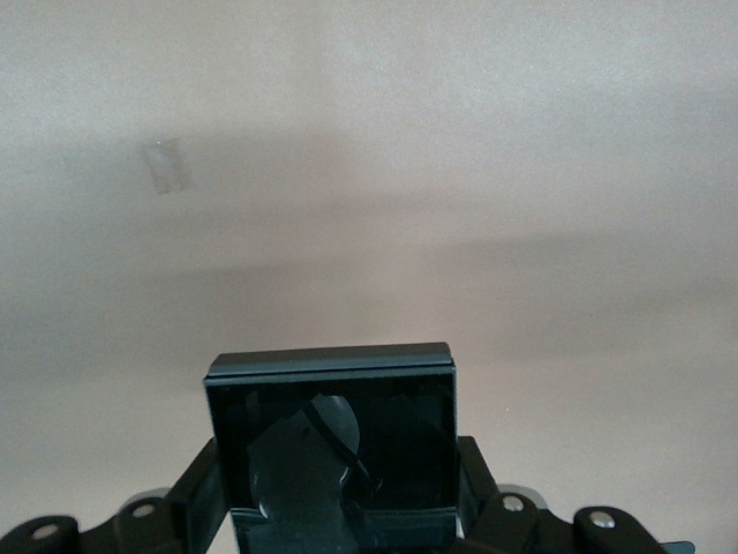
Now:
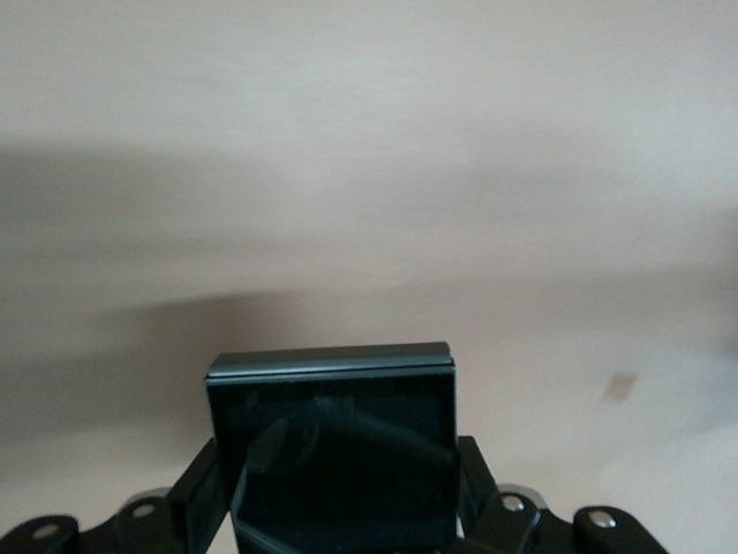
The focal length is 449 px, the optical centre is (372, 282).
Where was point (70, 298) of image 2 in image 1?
[671, 252]
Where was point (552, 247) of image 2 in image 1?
out of view
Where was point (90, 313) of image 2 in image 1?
[679, 262]
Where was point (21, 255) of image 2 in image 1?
[653, 226]
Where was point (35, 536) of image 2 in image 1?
on the gripper
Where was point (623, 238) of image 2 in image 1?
out of view
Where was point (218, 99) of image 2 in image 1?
out of view
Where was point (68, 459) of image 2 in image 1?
[641, 358]
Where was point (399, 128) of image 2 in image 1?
out of view
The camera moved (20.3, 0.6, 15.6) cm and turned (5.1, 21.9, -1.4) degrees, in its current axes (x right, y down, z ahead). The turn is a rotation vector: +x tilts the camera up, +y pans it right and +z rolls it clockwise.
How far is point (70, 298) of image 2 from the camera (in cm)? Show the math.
Match in image 1: (671, 252)
Lens distortion: small
With the camera's turn undone = (671, 252) rotated by (-5.1, -21.9, 1.4) degrees = (465, 298)
Shift in x = 465 - 70 = 395 px
Pixels from centre = 465 - 372 = 93 px
Depth = (focal length * move right - pixels from centre * move ahead) / shift = (449 * 20.3 - 93 * 15.6) / 395 = (9114.7 - 1450.8) / 395 = 7663.9 / 395 = 19.4 cm
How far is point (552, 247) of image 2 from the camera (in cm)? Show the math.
Match in image 1: out of view, so can't triangulate
Depth by eye: about 28.5 cm
